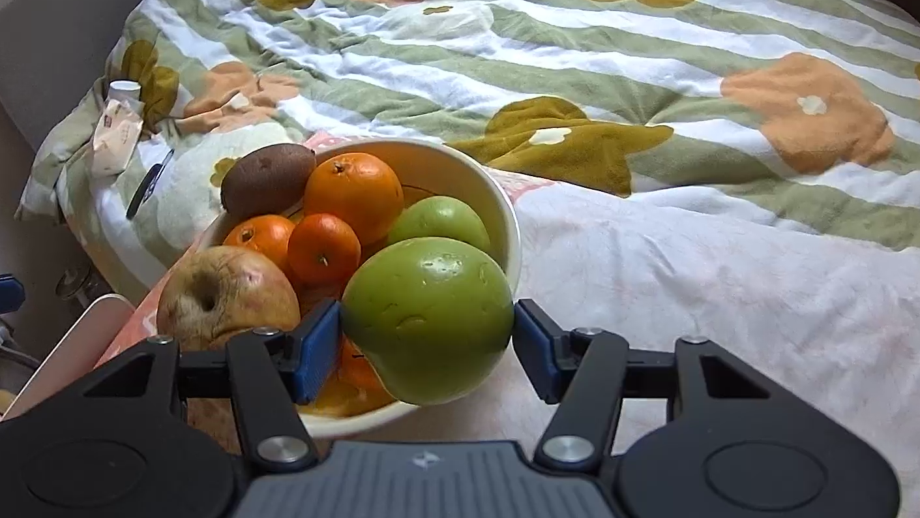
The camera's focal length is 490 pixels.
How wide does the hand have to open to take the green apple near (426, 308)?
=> 4.4 centimetres
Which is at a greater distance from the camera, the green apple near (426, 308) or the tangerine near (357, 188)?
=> the tangerine
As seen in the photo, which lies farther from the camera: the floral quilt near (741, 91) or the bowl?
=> the floral quilt
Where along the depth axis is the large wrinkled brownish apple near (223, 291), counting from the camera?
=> 19.7 centimetres
